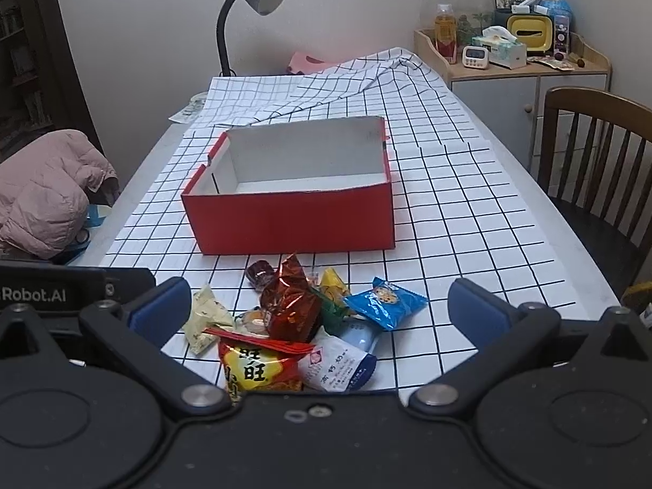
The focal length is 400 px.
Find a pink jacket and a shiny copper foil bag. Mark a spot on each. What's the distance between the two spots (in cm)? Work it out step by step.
Pink jacket: pixel (31, 203), depth: about 96.9 cm
Shiny copper foil bag: pixel (292, 308), depth: about 37.7 cm
Gap across the image: about 85.4 cm
Depth gap = 96.9 - 37.7 = 59.2 cm
Straight-line distance = sqrt(gap across the image^2 + depth gap^2) = sqrt(85.4^2 + 59.2^2) = 103.9 cm
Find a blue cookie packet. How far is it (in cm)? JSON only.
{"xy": [387, 303], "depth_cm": 40.1}
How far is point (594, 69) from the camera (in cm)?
102.6
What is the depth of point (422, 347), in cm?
39.2
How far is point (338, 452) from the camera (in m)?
0.05
